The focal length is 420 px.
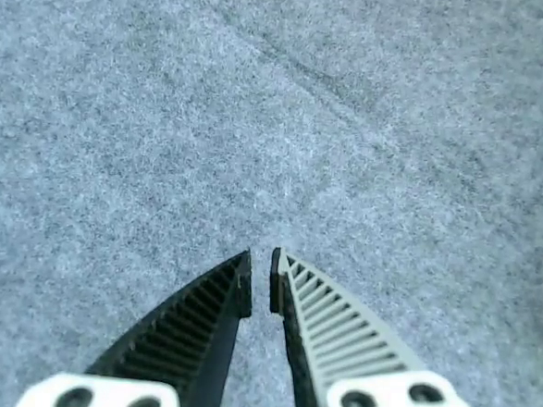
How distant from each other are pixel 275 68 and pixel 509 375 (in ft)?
0.48

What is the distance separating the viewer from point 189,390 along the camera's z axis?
0.259 feet

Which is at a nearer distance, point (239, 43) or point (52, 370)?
point (52, 370)

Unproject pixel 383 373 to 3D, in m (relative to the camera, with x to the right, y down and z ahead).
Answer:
(0.022, 0.033, 0.082)

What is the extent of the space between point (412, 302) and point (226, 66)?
115mm

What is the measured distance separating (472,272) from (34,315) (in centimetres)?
15.9

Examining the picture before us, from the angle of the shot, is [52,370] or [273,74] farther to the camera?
[273,74]

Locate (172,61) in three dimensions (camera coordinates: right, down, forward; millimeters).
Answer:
(-39, -55, 163)

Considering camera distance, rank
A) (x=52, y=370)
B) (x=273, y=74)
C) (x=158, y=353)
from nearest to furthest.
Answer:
(x=158, y=353), (x=52, y=370), (x=273, y=74)

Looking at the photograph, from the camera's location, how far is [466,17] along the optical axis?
174 mm

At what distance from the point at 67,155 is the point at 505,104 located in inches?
6.78

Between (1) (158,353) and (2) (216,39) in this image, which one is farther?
(2) (216,39)

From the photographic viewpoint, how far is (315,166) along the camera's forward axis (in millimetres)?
161

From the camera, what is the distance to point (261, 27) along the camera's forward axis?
6.62 inches

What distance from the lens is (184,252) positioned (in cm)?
15.3

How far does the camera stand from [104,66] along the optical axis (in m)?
0.16

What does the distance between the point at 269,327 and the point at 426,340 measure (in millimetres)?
58

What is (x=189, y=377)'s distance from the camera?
82 mm

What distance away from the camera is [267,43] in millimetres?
167

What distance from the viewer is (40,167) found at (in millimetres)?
154

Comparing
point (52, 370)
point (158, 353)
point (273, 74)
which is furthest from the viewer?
point (273, 74)

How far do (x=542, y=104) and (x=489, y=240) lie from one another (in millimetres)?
62

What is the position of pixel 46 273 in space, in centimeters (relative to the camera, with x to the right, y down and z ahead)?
(-8.0, 2.5, 14.9)
